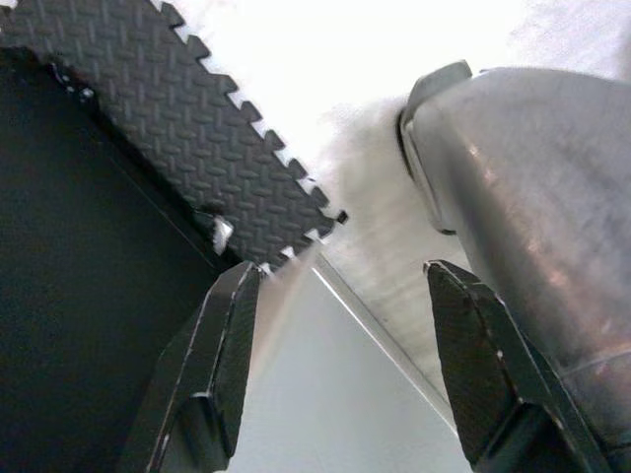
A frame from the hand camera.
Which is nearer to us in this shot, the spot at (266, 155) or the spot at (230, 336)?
the spot at (230, 336)

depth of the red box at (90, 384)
red box not visible

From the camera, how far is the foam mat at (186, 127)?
0.557 m

